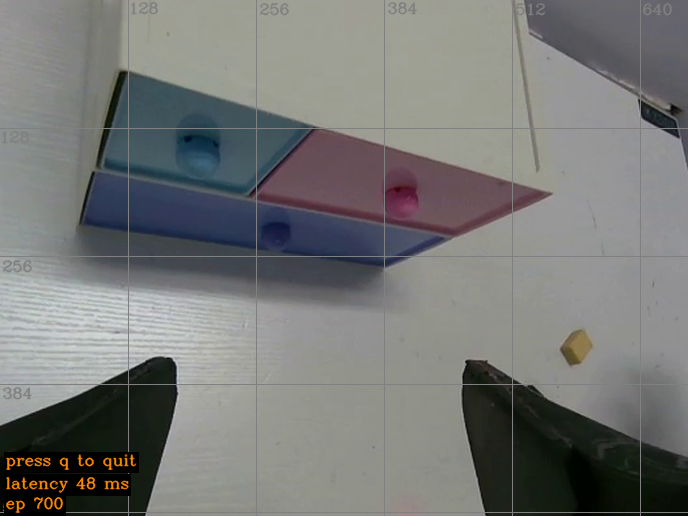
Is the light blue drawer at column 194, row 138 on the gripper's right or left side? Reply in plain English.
My answer: left.
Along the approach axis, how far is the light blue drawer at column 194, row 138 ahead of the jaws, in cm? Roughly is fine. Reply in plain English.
Close to 12 centimetres.
